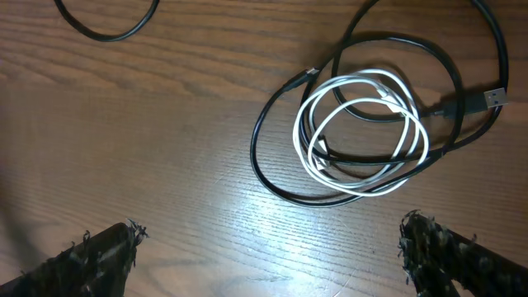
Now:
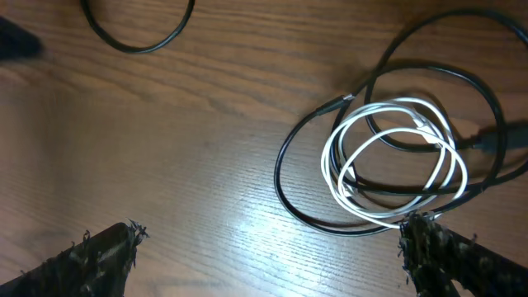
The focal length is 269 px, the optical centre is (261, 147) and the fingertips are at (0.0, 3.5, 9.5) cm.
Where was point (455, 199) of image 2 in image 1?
[418, 165]
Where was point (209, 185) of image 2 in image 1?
[189, 167]
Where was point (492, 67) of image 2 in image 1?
[450, 35]
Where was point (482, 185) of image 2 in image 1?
[442, 150]
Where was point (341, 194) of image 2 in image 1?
[312, 167]
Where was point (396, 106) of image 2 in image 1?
[360, 78]
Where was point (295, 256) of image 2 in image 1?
[276, 230]
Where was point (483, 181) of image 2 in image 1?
[443, 147]
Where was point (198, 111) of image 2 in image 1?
[174, 95]
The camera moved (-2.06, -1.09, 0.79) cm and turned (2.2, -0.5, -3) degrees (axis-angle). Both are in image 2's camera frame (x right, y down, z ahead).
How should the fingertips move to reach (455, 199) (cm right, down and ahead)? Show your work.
Same point in image 1: (418, 165)
Lens distortion: small
Without the rotation = (418, 165) rotated by (-2.2, 0.5, 3) degrees = (420, 184)
Shift in x = 420 - 455 = -35 px
Pixels from centre = 420 - 261 = 159 px
Depth = (focal length · move right - pixels from centre · move ahead) / shift = (269 · (-2.06) - 159 · 0.79) / (-35) = (-554.14 - 125.61) / (-35) = -679.75 / (-35) = 19.4 cm
Right of the camera ≈ 14.2 cm
Down from the camera ≈ 3.9 cm
From the fingertips = (right, down, depth) - fingertips = (14.2, 3.9, 19.4) - (0.0, 3.5, 9.5) = (14.2, 0.4, 9.9) cm
Would the fingertips close on that exact spot? no
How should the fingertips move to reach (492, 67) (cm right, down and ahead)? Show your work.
Same point in image 1: (450, 35)
Lens distortion: small
Without the rotation = (450, 35) rotated by (-2.2, 0.5, 3) degrees = (456, 56)
Shift in x = 456 - 492 = -36 px
Pixels from centre = 456 - 261 = 195 px
Depth = (focal length · move right - pixels from centre · move ahead) / shift = (269 · (-2.06) - 195 · 0.79) / (-36) = (-554.14 - 154.05) / (-36) = -708.19 / (-36) = 19.7 cm
Right of the camera ≈ 17.2 cm
Down from the camera ≈ -5.9 cm
From the fingertips = (right, down, depth) - fingertips = (17.2, -5.9, 19.7) - (0.0, 3.5, 9.5) = (17.2, -9.4, 10.2) cm
Would the fingertips close on that exact spot? no
